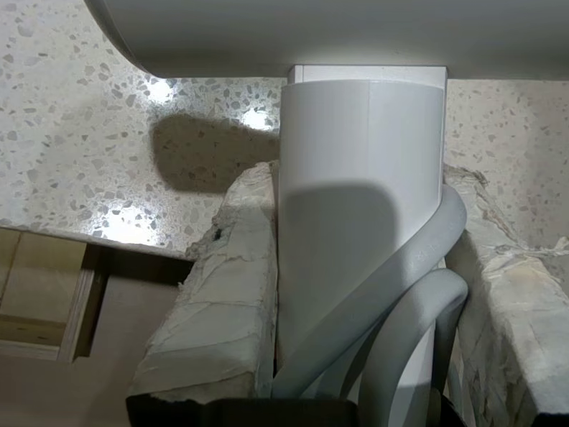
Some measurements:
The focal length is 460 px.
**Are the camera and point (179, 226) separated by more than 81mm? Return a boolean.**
true

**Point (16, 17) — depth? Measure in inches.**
7.6in

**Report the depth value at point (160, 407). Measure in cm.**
6.8cm

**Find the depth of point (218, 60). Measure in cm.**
9.2cm

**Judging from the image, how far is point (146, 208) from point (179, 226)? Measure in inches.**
0.6in

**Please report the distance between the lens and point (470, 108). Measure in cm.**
22.9cm

